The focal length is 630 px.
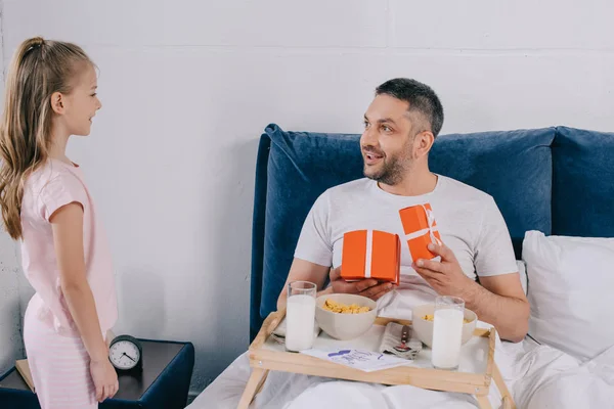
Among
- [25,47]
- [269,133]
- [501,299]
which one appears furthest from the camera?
[269,133]

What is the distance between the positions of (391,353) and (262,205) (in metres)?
0.85

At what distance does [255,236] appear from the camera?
2047mm

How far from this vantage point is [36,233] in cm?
140

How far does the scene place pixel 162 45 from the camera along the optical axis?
2.16 m

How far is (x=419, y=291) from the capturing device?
5.51 ft

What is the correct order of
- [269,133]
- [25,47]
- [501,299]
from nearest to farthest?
1. [25,47]
2. [501,299]
3. [269,133]

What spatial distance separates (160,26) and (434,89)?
3.11 ft

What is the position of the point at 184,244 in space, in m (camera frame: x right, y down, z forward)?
(-0.44, 0.14, 2.26)

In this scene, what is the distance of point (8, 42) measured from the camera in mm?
2223

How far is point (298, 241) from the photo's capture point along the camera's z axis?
1.89 metres

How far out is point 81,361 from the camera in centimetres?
142

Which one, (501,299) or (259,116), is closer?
(501,299)

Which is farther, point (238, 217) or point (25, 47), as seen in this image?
point (238, 217)

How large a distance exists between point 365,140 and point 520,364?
72 centimetres

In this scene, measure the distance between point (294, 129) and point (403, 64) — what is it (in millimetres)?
418

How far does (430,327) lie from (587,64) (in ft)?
3.80

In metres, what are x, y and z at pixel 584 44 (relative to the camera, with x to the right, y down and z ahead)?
(0.87, -0.50, 1.99)

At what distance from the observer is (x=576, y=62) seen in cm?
200

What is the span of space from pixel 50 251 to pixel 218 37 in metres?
1.02

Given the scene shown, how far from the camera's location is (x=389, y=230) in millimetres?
1756

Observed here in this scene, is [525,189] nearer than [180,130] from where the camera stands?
Yes

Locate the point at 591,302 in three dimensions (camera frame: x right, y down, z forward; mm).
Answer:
(763, 262, 1694)
